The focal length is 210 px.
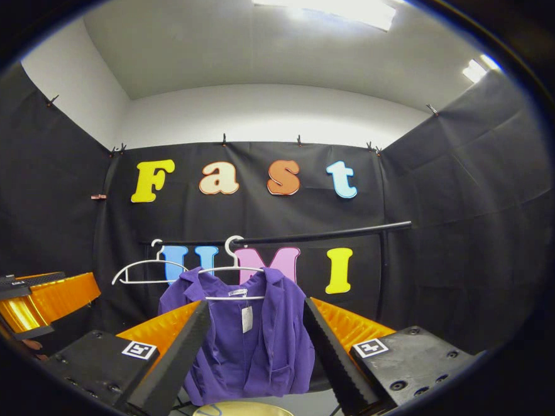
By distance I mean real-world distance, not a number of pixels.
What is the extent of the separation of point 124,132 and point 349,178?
2.15 m

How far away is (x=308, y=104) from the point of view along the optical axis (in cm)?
191.8

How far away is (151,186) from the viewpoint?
102.7cm

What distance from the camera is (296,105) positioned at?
1.88m

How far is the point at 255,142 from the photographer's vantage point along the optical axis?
1.26m

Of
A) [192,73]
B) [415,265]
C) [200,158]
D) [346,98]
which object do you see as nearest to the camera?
[415,265]

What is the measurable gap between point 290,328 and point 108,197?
129.9 centimetres

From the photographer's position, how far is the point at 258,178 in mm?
1163

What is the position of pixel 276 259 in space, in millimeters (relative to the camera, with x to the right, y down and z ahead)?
(1, 303, 1004)

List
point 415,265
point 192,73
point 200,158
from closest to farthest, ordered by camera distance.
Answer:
point 415,265, point 200,158, point 192,73

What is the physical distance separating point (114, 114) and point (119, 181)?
1.22 metres

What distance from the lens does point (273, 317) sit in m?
0.44

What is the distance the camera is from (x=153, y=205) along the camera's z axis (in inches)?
39.40

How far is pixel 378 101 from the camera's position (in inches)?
87.22

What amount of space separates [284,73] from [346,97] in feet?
2.80

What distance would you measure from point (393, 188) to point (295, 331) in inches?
45.66

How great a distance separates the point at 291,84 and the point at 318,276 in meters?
2.36

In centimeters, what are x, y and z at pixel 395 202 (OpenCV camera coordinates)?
(77.2, -4.4, 115.3)

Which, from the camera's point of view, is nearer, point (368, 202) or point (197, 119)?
point (368, 202)

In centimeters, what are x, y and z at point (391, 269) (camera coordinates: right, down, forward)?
(69.7, 41.1, 101.4)

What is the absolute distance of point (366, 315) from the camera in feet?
3.13

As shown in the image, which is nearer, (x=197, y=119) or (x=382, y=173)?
(x=382, y=173)
